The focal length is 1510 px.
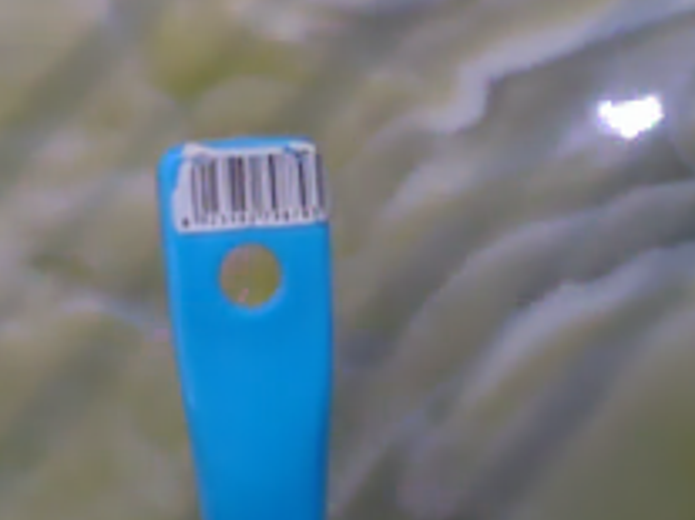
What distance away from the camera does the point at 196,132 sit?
30.7cm

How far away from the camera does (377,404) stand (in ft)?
1.01

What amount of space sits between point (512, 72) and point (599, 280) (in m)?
0.05

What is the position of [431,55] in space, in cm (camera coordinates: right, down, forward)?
(1.8, -4.3, 31.6)

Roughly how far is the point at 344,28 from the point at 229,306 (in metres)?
0.18

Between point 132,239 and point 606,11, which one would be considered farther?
point 606,11

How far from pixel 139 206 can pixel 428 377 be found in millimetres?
68

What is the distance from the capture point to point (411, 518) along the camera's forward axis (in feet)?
1.00

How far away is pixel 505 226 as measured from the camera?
315 millimetres

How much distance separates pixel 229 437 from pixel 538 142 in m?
0.18

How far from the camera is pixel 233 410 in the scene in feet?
0.48

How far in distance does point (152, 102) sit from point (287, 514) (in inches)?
6.74

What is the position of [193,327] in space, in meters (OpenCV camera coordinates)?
(-0.015, 0.006, 0.146)

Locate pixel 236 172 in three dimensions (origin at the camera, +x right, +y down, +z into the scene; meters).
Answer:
(-0.011, -0.008, 0.145)

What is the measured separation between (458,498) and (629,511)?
3.6cm

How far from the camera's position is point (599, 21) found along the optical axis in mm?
323

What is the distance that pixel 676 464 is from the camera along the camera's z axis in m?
0.32

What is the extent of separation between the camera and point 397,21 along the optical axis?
0.32 m

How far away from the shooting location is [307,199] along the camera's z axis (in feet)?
0.48
